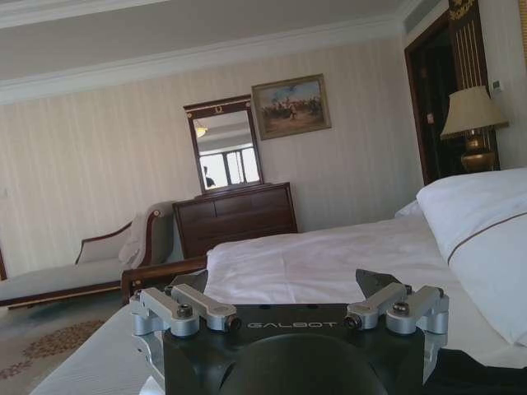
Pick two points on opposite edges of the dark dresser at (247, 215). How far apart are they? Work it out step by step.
Physical size ≈ 113.9 cm
Opposite edges: (179, 230), (292, 206)
Apparent size = √((292 − 179)² + (230 − 206)²) = 116 px
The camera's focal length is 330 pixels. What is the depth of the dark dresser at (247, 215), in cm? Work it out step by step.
Depth = focal length × physical size ÷ apparent size = 330 × 113.9 ÷ 116 = 324.0 cm
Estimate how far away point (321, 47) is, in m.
3.613
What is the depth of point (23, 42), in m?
2.804
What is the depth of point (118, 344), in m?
1.135
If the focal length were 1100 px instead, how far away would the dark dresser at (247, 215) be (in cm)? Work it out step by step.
Depth = focal length × physical size ÷ apparent size = 1100 × 113.9 ÷ 116 = 1080.1 cm
